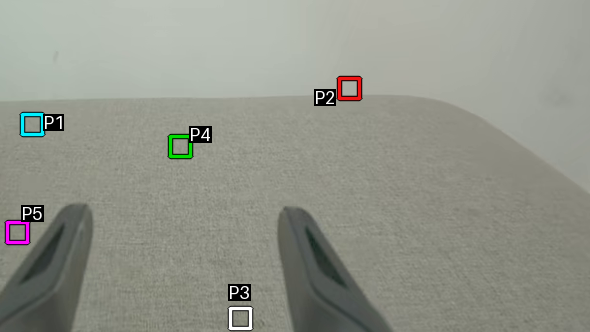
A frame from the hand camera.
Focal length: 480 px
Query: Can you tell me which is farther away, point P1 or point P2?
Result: Point P2 sits farther back.
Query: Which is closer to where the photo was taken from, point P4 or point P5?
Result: point P5
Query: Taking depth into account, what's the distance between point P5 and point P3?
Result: Straight line: 5.0 inches.
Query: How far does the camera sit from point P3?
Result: It's roughly 8.6 inches from the lens.
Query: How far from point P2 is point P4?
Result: Best guess: 14.9 inches.
